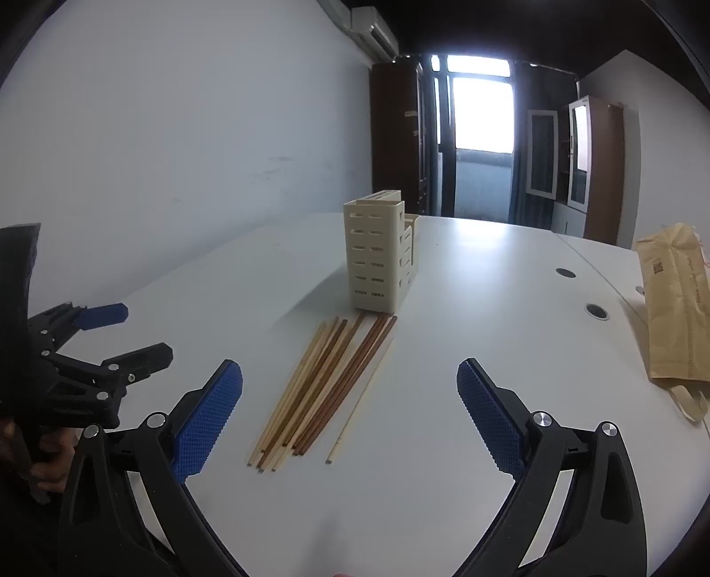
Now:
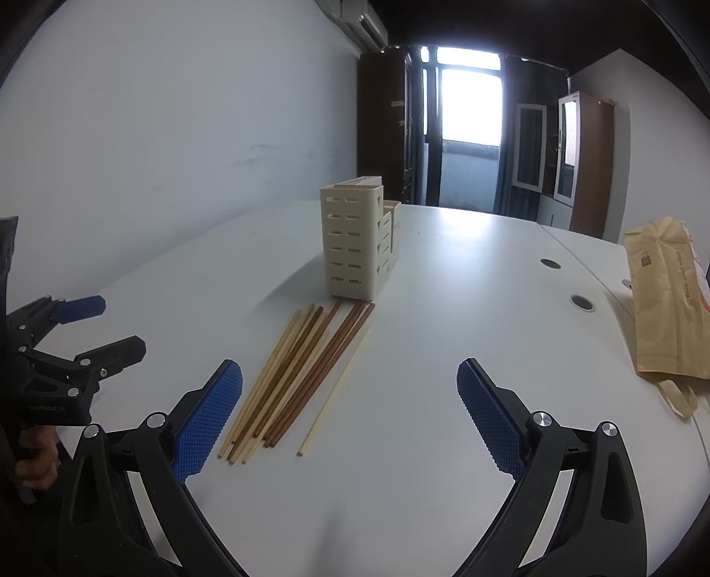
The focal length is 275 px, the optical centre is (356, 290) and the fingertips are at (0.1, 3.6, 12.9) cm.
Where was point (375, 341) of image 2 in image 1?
[398, 353]
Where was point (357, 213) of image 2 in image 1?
[381, 229]
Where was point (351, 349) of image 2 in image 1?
[375, 361]
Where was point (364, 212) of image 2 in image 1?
[387, 227]
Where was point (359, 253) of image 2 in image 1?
[382, 267]
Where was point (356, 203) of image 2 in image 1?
[379, 218]
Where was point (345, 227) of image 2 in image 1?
[368, 242]
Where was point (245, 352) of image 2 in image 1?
[270, 362]
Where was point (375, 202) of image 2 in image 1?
[397, 217]
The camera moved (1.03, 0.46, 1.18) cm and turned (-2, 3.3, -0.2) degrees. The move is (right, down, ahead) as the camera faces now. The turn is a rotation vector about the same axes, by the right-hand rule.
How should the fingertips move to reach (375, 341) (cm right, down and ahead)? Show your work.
In image 1: (398, 353)
Lens distortion: small
With the camera's turn undone = (398, 353) rotated by (2, -3.3, 0.2) degrees = (381, 343)
Disparity in x = 381 - 375 = 6 px, too small to triangulate
Depth by eye ≈ 32.4 cm
Right of the camera = (x - centre x) × depth / focal length = (375 - 356) × 32.4 / 275 = 2.2 cm
Down from the camera = (y - centre y) × depth / focal length = (341 - 290) × 32.4 / 275 = 6.0 cm
From the fingertips = (right, down, depth) - fingertips = (2.2, 6.0, 32.4) - (0.1, 3.6, 12.9) = (2.1, 2.4, 19.5) cm
Would the fingertips close on that exact spot? no
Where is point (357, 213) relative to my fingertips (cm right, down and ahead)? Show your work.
In image 1: (381, 229)
Lens distortion: small
With the camera's turn undone = (381, 229) rotated by (2, -3.3, 0.2) degrees = (365, 219)
Disparity in x = 365 - 357 = 8 px, too small to triangulate
Depth by eye ≈ 34.2 cm
Right of the camera ≈ 0.2 cm
Down from the camera ≈ -9.9 cm
From the fingertips = (right, down, depth) - fingertips = (0.2, -9.9, 34.2) - (0.1, 3.6, 12.9) = (0.1, -13.5, 21.3) cm
Would the fingertips close on that exact spot? no
